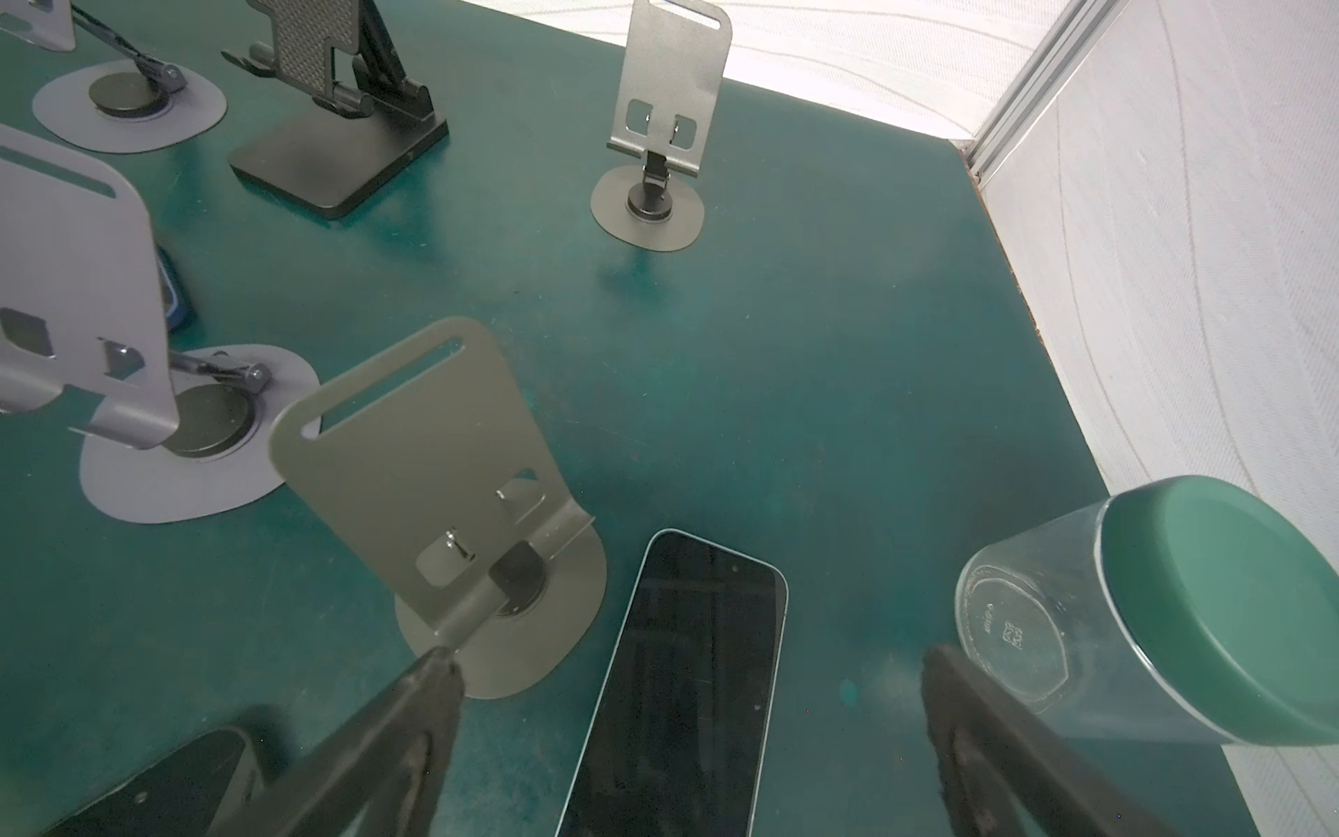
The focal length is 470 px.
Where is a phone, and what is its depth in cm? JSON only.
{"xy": [671, 754], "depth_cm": 19.0}
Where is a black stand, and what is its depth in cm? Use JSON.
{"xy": [328, 158], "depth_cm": 29.6}
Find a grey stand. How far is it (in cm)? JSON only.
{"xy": [434, 483], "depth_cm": 13.6}
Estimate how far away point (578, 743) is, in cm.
18.8
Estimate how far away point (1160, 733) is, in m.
0.176
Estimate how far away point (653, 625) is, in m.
0.212
